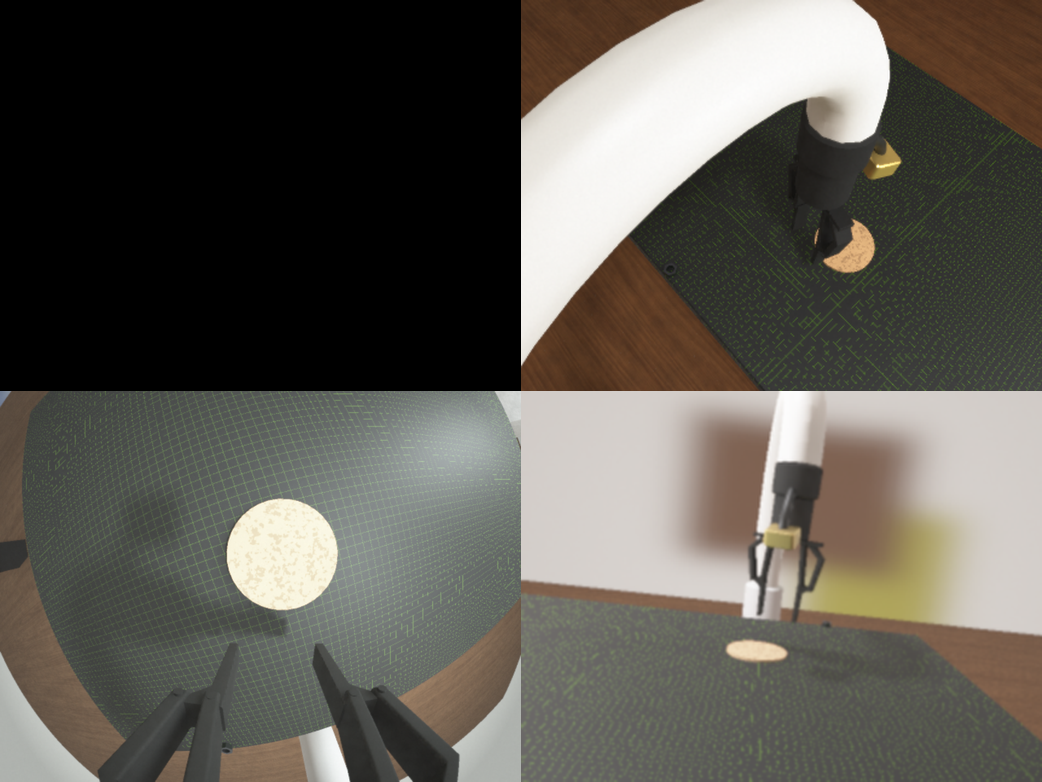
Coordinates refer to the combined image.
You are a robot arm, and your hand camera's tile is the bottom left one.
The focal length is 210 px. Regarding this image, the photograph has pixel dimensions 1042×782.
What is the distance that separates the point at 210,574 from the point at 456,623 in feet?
0.99

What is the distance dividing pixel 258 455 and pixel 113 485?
13.4 centimetres

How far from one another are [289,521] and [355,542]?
0.06m

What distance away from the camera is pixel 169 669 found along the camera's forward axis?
18.2 centimetres

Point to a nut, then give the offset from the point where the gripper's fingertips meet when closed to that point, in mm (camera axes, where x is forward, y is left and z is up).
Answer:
(228, 747), offset (69, 51, -156)

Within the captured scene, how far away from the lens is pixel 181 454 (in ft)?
0.45

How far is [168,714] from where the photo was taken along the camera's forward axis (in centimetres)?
6.3

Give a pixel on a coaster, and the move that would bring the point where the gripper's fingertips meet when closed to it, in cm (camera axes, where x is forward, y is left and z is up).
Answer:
(282,554), offset (2.2, -0.6, 7.1)

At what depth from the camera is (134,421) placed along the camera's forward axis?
0.413 feet

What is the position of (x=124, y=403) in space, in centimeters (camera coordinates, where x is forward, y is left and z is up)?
(11.8, 14.1, 18.9)

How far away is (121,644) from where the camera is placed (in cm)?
17.5

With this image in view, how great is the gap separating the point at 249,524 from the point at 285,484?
4.3 cm

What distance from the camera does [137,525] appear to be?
150mm

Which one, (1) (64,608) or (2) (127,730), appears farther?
(2) (127,730)

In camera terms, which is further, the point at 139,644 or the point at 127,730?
the point at 127,730

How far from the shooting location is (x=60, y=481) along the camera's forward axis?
0.13 meters

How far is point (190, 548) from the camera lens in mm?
156

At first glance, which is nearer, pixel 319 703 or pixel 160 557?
pixel 160 557

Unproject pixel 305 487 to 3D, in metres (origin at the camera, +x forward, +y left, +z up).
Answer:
(0.147, -0.036, 0.077)
